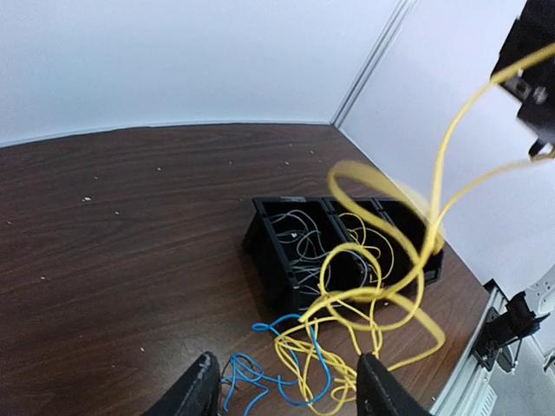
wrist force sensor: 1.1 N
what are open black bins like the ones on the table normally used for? they're normally used for storing and sorting small items.
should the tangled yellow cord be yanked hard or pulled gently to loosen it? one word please gently
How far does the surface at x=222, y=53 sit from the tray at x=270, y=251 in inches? Straight line: 17.2 inches.
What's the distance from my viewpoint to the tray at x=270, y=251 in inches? 14.7 inches from the camera.
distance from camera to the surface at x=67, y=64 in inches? The camera is 14.0 inches from the surface at x=67, y=64.
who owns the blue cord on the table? can't tell from the photo
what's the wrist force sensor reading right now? it reads 1.1 N
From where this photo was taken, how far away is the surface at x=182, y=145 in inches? 21.1 inches from the camera.
